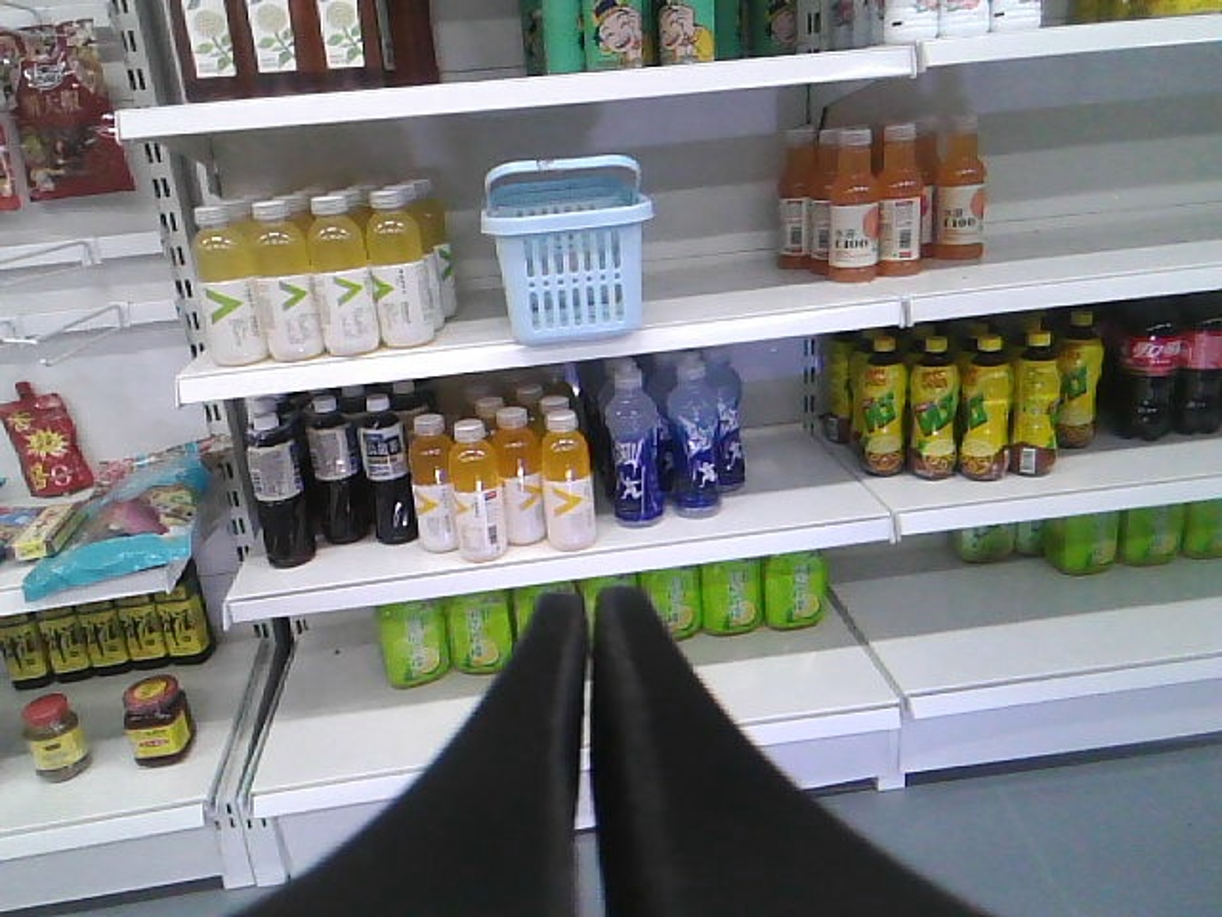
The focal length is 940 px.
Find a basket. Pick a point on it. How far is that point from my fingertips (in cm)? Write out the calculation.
Where the fingertips would meet: pixel (588, 656), depth ≈ 12.0 cm
Basket: pixel (568, 268), depth ≈ 98.0 cm
Ahead = object depth - fingertip depth = 98.0 - 12.0 = 86.0 cm
Right of the fingertips ≈ -2.0 cm
Down from the fingertips ≈ -19.0 cm
Straight-line distance = √(ahead² + right² + down²) = √(86.0² + (-2.0)² + (-19.0)²) = 88.1 cm
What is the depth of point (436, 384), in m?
1.290
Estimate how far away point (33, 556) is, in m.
1.227
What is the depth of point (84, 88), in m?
1.207
